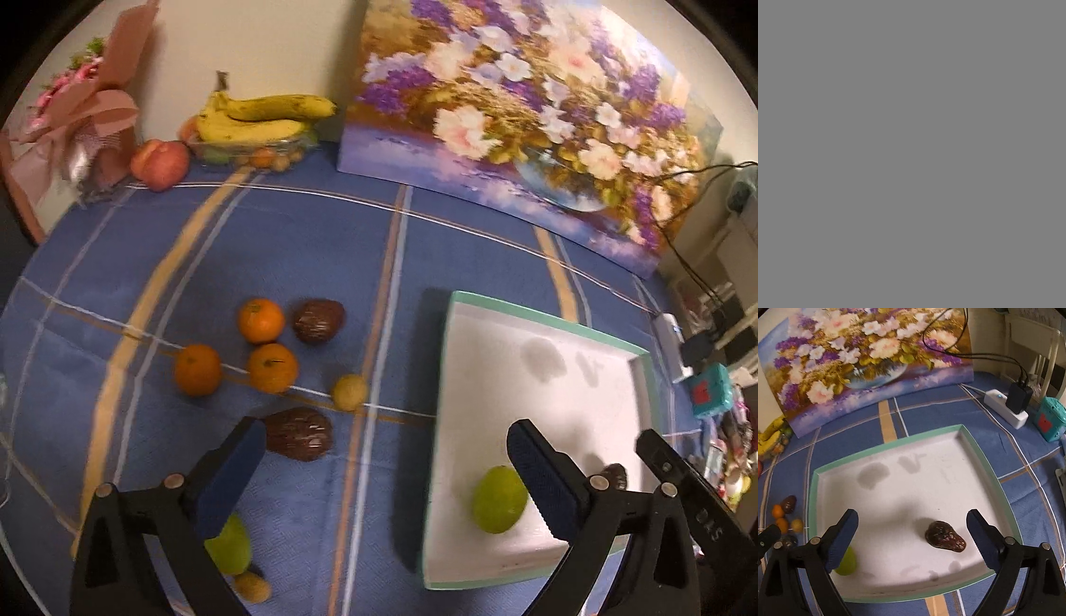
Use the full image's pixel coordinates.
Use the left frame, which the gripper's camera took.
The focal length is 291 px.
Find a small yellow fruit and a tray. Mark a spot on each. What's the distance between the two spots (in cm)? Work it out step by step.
Small yellow fruit: at (349, 391), depth ≈ 20.0 cm
Tray: at (543, 319), depth ≈ 25.6 cm
Offset across the image ≈ 19.0 cm
Depth offset = 25.6 − 20.0 = 5.6 cm
Distance = √(offset across the image² + depth offset²) = √(19.0² + 5.6²) = 19.8 cm
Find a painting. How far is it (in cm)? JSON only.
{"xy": [520, 117], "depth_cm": 26.3}
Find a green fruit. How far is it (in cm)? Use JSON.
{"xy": [498, 499], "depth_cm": 16.0}
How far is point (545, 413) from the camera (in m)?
0.233
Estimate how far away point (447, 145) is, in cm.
31.2
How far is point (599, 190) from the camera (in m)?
0.307
